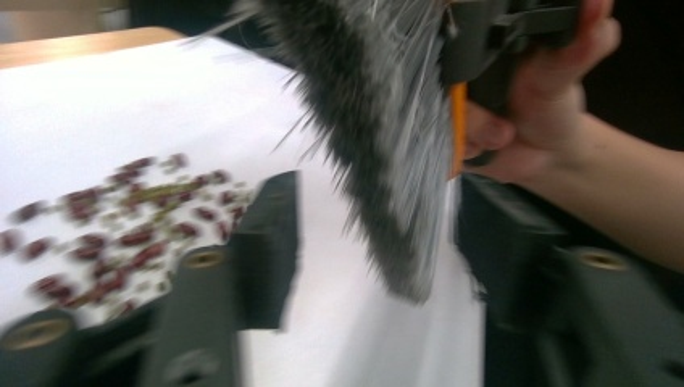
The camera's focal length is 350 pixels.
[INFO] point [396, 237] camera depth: 10 centimeters
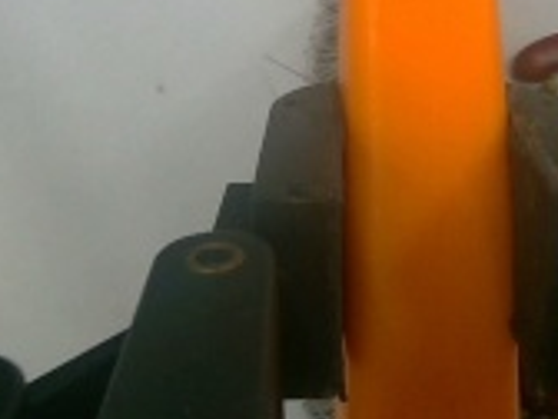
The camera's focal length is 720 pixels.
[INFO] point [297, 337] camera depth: 8 centimeters
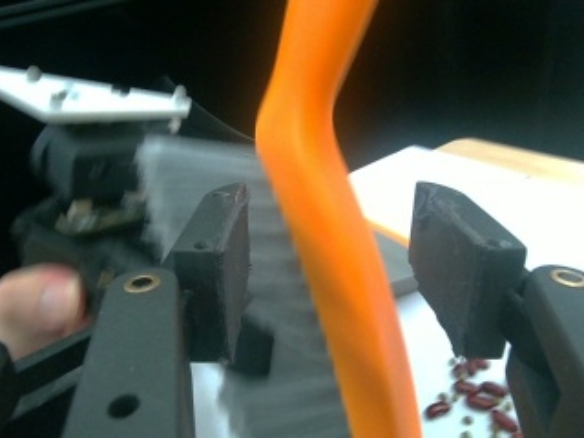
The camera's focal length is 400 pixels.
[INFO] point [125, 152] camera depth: 19 centimeters
